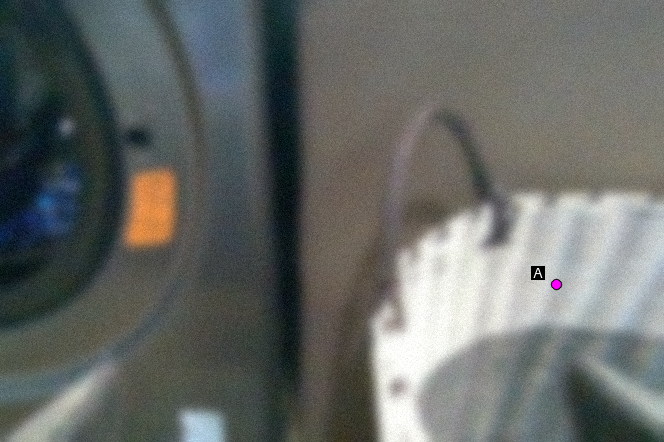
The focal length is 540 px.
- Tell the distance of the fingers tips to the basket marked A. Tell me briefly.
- Estimated at 36.8 cm.
